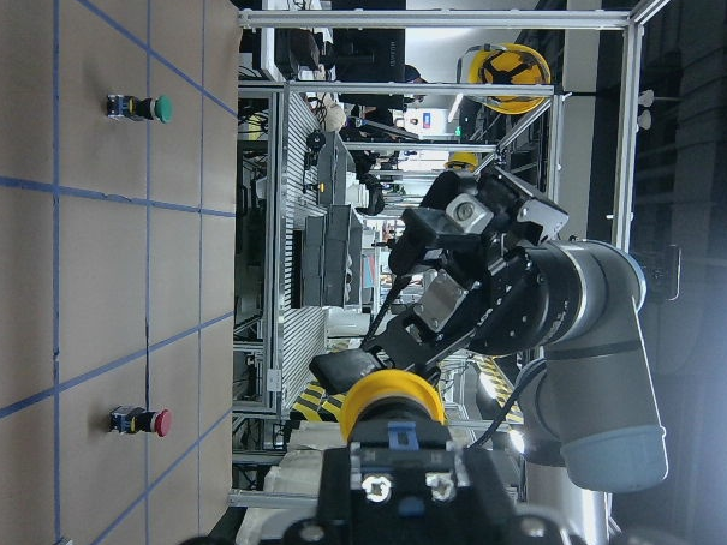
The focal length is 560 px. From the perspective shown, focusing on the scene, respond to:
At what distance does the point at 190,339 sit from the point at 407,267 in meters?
0.797

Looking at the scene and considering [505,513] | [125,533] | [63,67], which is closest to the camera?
[505,513]

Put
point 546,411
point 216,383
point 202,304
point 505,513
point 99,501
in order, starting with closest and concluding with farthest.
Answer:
point 505,513 → point 546,411 → point 99,501 → point 202,304 → point 216,383

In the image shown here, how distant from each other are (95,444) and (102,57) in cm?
51.3

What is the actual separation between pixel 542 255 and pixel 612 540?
0.837 ft

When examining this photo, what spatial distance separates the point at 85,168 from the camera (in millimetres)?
716

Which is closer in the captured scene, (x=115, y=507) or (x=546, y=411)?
(x=546, y=411)

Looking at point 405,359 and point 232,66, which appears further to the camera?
point 232,66

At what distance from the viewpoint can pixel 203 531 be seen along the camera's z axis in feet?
3.694

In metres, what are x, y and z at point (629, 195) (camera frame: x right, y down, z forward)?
(0.586, -0.171, 1.237)

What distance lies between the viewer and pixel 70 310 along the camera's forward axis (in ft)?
2.239

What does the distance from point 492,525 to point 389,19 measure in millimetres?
1274

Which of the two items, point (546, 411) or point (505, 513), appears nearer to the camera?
point (505, 513)

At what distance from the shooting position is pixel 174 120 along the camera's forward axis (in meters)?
0.976

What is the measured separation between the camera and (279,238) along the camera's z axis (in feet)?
5.814

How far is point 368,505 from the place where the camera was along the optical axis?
0.129 m

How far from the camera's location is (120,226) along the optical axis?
807 millimetres

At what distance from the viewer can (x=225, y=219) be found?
1.236 m

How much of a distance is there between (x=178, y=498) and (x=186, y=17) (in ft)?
2.838

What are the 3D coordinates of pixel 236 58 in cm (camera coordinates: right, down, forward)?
(-29.1, -49.0, 128.8)

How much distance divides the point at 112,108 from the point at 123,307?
27.9cm

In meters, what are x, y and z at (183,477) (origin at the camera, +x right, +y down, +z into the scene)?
(-0.328, 0.373, 1.020)

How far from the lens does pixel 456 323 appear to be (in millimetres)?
341
